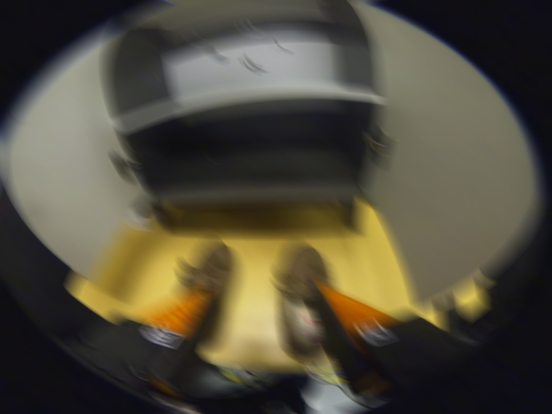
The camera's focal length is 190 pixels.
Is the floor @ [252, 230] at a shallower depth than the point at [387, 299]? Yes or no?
no
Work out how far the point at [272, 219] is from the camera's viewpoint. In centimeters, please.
around 45.7 cm
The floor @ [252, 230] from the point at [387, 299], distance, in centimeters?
around 34.8 cm
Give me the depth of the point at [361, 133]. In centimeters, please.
around 31.5 cm
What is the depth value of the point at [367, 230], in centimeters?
around 41.2 cm
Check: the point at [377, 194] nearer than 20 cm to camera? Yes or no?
no
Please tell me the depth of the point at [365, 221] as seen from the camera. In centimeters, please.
around 43.5 cm
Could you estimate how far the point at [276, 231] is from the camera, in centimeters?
around 42.2 cm
